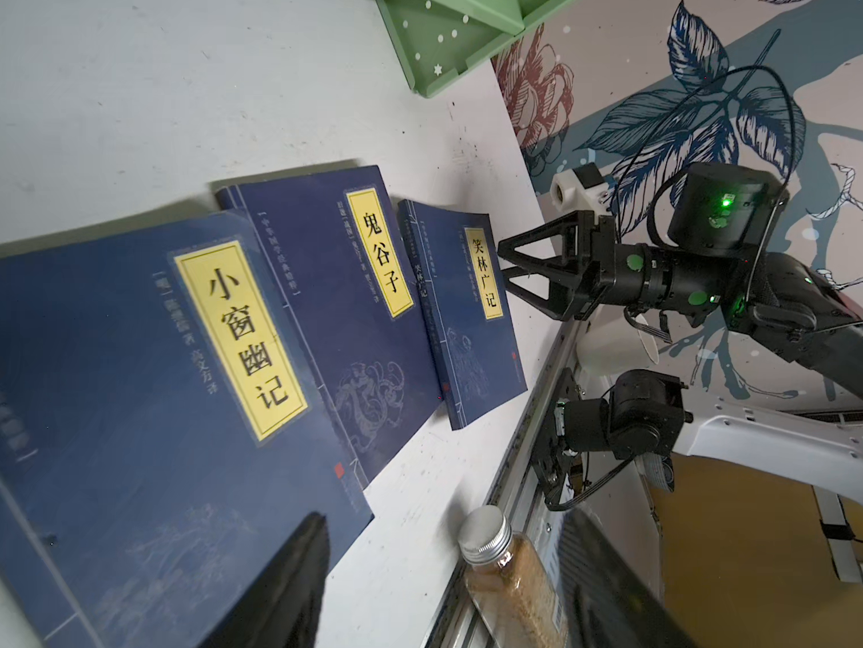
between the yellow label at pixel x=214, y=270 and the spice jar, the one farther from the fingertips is the spice jar.
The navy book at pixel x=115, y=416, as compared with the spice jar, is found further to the left in the image.
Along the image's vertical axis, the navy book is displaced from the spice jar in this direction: up.
